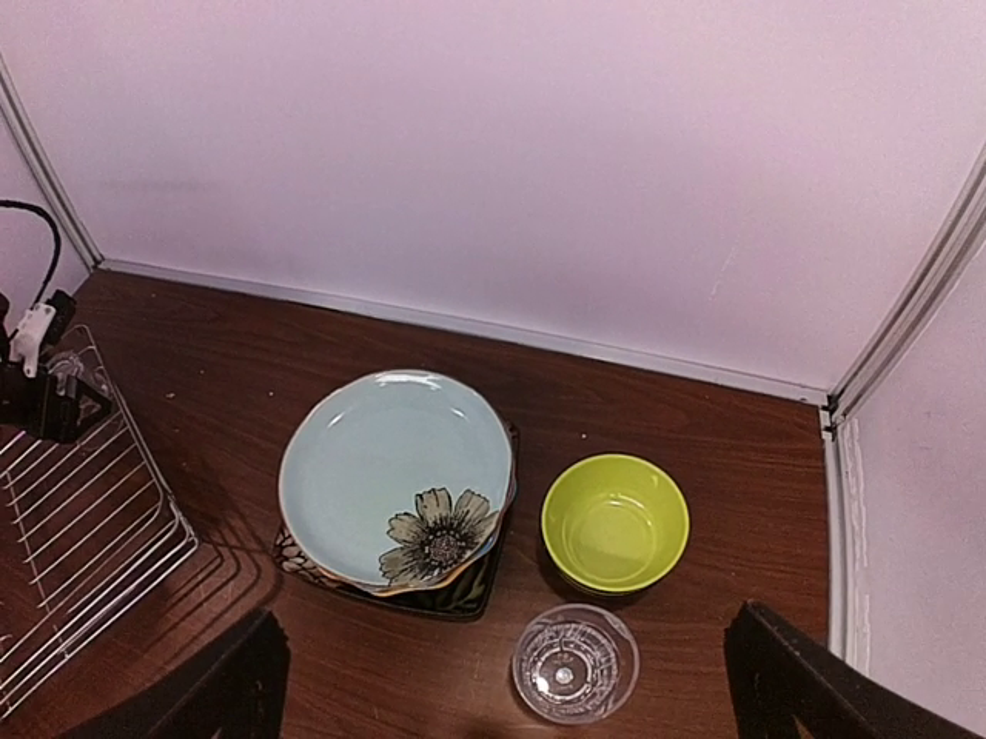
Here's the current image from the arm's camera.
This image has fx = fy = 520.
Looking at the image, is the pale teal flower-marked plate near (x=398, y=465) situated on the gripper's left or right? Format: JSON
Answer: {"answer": "left"}
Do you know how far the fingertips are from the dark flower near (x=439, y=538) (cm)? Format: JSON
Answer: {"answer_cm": 31.0}
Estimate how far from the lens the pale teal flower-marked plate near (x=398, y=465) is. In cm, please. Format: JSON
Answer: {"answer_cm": 42.9}
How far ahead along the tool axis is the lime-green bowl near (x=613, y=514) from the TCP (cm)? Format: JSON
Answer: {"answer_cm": 27.1}
